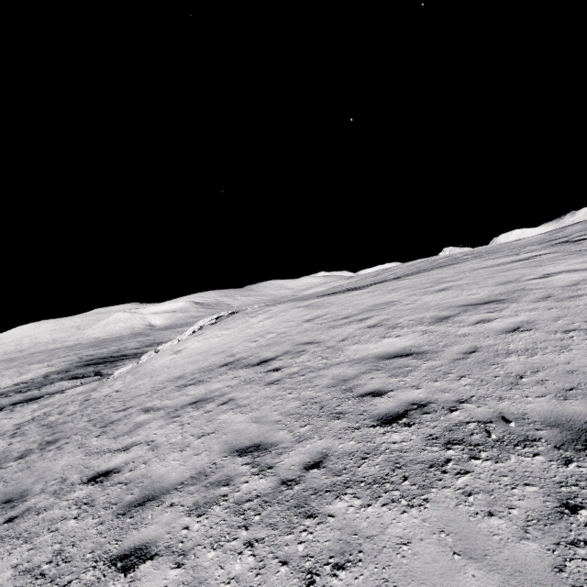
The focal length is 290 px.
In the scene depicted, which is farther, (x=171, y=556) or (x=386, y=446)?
(x=386, y=446)

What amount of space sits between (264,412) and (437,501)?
3.91m

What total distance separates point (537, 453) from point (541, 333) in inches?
155

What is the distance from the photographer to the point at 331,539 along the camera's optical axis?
8.99 feet

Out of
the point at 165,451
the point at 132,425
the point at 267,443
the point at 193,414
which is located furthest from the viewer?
the point at 132,425

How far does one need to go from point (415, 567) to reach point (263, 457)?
105 inches

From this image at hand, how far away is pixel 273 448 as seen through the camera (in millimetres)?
4648

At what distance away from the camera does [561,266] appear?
11.2 meters

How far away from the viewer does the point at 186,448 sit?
18.8 feet

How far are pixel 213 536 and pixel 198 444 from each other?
2.62 metres

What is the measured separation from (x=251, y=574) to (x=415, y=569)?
145 centimetres

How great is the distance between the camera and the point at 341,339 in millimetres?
9703

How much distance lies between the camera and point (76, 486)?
5.75 metres

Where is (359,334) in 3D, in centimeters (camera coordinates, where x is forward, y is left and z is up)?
(969, -216, -135)

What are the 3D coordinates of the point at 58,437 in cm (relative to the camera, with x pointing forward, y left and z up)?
(998, 800, -491)

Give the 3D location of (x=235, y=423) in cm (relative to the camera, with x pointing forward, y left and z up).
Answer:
(606, 120, -268)

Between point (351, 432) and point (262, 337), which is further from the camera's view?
point (262, 337)

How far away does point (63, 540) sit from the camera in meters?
4.14

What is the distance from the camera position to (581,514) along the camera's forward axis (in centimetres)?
229

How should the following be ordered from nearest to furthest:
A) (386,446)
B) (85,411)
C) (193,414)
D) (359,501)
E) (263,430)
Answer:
1. (359,501)
2. (386,446)
3. (263,430)
4. (193,414)
5. (85,411)

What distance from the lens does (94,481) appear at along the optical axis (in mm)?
5734

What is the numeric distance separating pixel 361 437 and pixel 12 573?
490cm

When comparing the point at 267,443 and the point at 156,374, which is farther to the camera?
the point at 156,374
